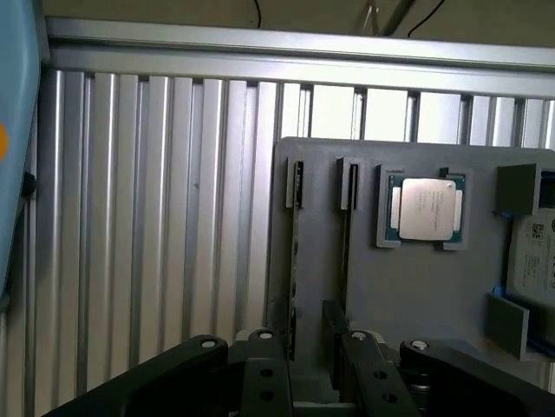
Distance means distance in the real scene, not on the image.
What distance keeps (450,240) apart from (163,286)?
8.35 inches

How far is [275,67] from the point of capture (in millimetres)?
250

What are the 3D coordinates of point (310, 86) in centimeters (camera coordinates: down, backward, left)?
(-9.4, -25.3, -2.5)

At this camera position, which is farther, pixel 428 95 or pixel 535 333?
pixel 428 95

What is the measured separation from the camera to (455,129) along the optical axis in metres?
0.251

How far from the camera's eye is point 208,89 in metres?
0.251

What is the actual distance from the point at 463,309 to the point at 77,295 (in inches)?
11.44

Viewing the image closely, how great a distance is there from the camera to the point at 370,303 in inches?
9.86

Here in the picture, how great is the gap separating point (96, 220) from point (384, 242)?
21.2 centimetres

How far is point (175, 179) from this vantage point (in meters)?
0.255

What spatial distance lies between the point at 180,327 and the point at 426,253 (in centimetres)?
19.2

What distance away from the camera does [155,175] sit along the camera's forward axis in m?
0.255

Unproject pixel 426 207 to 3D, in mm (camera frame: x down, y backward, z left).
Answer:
(-4, -233, -102)

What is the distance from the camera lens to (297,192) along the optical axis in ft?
0.754

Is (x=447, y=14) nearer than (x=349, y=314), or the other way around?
(x=349, y=314)

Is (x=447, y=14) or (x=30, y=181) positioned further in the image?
(x=447, y=14)

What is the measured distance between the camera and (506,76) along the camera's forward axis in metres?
0.252

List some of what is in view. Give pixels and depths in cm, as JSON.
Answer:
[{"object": "grey holder", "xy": [416, 287], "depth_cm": 25.0}, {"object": "ribbed aluminium table", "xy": [156, 227], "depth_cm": 25.6}, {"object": "processor chip", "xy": [426, 208], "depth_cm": 23.3}]
